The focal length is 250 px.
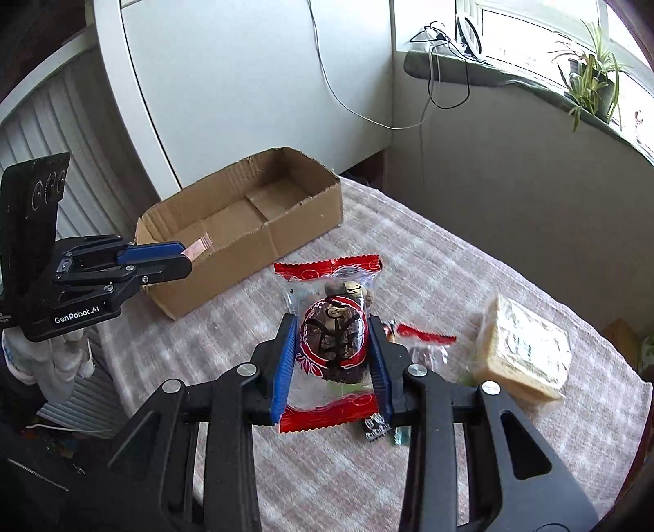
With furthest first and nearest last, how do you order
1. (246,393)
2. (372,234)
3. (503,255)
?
(503,255) > (372,234) > (246,393)

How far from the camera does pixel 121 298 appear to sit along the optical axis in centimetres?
11.4

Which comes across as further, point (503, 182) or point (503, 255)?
point (503, 255)

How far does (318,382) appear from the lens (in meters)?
0.106

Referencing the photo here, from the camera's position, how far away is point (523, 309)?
0.186 m

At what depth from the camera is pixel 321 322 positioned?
11.2 centimetres

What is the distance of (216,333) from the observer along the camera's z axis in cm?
23.7

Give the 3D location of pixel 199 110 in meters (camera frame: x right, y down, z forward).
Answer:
(-0.205, -0.235, 0.312)

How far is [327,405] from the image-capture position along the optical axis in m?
0.103

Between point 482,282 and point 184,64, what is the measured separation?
1.647ft

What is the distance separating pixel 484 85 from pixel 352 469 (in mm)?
715

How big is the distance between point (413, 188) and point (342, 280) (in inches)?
28.95

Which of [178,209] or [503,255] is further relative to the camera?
[503,255]

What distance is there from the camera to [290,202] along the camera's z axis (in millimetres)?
363

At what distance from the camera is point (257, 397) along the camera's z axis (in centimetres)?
7.0

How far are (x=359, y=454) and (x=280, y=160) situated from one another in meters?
0.406

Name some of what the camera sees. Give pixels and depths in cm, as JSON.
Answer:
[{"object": "dark cake", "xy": [333, 340], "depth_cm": 10.8}, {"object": "wrapped pale cake block", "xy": [527, 348], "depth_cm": 15.8}]

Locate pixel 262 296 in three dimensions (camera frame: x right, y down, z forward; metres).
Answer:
(-0.072, 0.042, 0.267)
